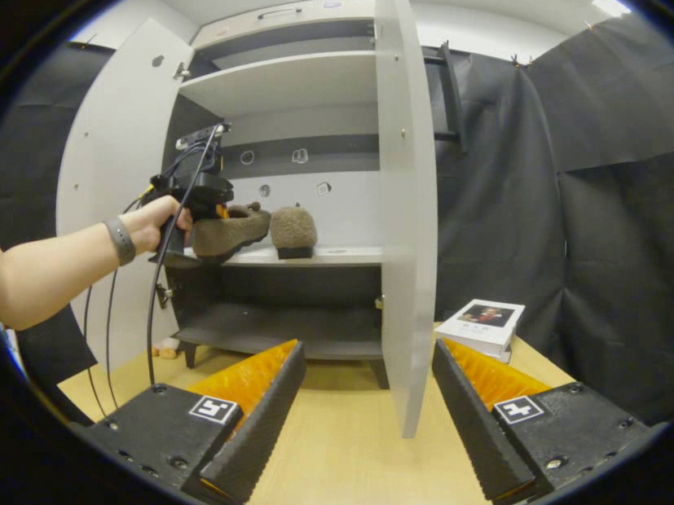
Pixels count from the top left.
Is the width of the placed shoe above 50 mm? Yes or no? Answer: Yes
What depth does the camera see the placed shoe at? Answer: 358 mm
